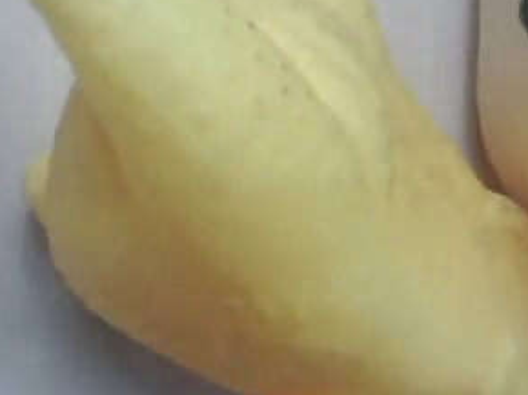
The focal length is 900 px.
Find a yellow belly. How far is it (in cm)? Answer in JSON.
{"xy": [277, 243], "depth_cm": 13.8}
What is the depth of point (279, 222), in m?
0.138
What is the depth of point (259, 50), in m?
0.138
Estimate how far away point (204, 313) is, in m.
0.152
